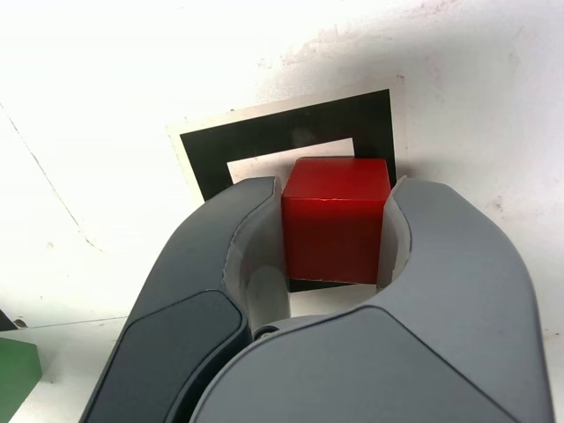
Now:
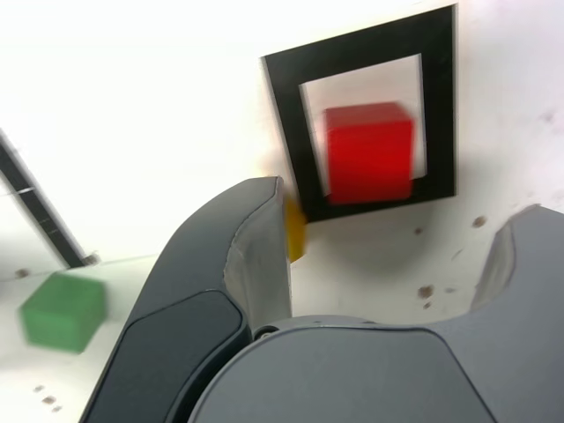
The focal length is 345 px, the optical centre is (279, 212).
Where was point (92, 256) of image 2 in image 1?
[19, 320]
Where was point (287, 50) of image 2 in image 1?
[207, 128]
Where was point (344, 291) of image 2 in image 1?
hidden
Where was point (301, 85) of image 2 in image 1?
[225, 164]
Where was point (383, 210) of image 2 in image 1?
[325, 288]
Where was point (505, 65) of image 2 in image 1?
[448, 151]
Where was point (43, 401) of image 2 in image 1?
out of view
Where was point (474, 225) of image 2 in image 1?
hidden
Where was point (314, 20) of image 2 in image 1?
[233, 98]
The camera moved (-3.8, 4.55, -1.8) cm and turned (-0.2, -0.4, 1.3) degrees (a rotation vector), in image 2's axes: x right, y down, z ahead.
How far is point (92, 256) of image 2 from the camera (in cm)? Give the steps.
In image 1: (19, 320)
Lens distortion: small
Without the rotation = (19, 320) rotated by (0.2, 0.4, -1.3) degrees = (26, 324)
Disparity in y = 324 - 256 = 68 px
Pixels from centre = 324 - 212 = 112 px
Depth = (focal length · move down - pixels from centre · move ahead) / disparity = (345 · 4.55 - 112 · (-1.8)) / 68 = (1569.75 - (-201.6)) / 68 = 1771.35 / 68 = 26.0 cm
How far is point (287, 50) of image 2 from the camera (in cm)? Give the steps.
In image 1: (207, 128)
Lens distortion: small
Without the rotation = (207, 128) rotated by (0.2, 0.4, -1.3) degrees = (208, 128)
Disparity in x = 208 - 287 = -79 px
Pixels from centre = 208 - 279 = -71 px
Depth = (focal length · move right - pixels from centre · move ahead) / disparity = (345 · (-3.8) - (-71) · (-1.8)) / (-79) = (-1311 - 127.8) / (-79) = -1438.8 / (-79) = 18.2 cm
